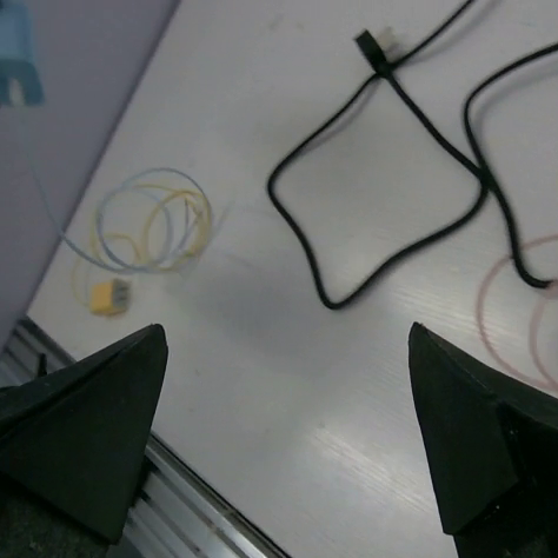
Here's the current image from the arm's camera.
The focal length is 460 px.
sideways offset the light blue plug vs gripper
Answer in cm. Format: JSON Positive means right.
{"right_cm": -16.1}
